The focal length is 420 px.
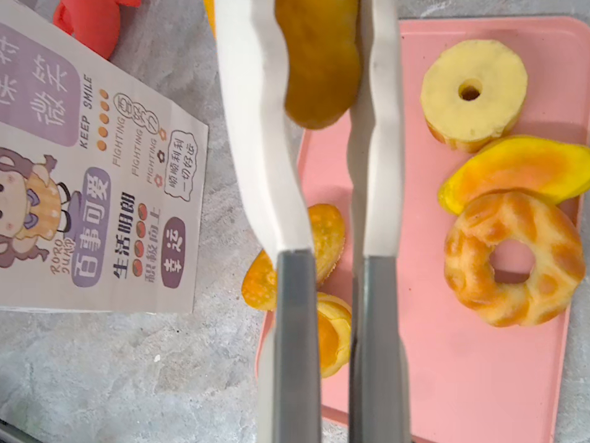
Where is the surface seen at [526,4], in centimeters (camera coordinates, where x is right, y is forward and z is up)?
(22.9, 39.2, 19.8)

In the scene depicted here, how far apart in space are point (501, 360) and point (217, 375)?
0.924 feet

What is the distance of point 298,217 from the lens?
0.081m

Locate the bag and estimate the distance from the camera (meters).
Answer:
[20, 150], 0.320 meters

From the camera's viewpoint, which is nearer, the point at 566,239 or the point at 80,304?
the point at 566,239

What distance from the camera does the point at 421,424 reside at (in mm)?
353

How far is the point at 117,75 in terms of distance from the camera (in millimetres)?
410

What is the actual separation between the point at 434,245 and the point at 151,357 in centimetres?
33.3

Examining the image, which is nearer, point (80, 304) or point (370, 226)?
point (370, 226)

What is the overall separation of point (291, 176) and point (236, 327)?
0.390 m

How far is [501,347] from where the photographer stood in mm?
338

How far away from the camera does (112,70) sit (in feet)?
1.331

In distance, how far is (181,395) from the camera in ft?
1.516

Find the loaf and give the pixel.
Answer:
(315,20)

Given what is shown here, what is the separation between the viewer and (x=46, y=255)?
0.327 metres

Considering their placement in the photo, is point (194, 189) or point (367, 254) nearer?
point (367, 254)

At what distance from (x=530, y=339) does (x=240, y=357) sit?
279mm

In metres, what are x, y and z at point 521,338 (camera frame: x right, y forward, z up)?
(0.192, 0.333, -0.093)

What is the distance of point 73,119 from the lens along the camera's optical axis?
0.361m
